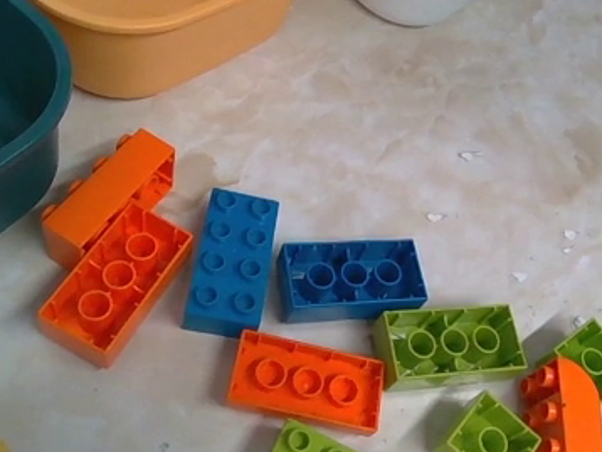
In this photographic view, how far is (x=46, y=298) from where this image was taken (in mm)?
286

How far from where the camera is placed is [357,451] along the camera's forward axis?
0.915ft

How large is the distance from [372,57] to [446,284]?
6.04 inches

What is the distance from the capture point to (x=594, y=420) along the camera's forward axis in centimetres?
27.3

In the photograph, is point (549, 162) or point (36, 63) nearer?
point (36, 63)

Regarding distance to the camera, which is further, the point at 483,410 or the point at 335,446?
the point at 483,410

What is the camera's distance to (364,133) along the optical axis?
14.60 inches

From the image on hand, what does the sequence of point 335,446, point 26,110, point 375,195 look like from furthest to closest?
1. point 375,195
2. point 26,110
3. point 335,446

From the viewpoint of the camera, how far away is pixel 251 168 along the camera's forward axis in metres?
0.343

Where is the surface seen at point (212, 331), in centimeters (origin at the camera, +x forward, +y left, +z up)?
(28.9, 3.8, -4.6)

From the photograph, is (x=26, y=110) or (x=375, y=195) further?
(x=375, y=195)

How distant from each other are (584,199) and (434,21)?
147 mm

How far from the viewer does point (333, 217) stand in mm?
338

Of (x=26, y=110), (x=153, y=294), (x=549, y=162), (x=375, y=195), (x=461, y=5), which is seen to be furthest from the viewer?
(x=461, y=5)

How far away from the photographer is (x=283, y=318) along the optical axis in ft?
0.974

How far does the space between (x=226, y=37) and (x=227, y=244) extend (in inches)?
4.57

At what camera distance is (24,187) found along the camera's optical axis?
277 mm

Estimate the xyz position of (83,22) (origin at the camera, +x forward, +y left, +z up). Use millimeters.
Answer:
(282, 90, 85)

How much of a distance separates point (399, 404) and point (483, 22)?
0.277 metres

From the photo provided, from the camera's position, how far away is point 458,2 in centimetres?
41.3

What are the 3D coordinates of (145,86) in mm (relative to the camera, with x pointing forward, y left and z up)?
(336, 77, 69)

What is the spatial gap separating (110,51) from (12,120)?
0.061 meters

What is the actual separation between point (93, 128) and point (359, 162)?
0.137 meters
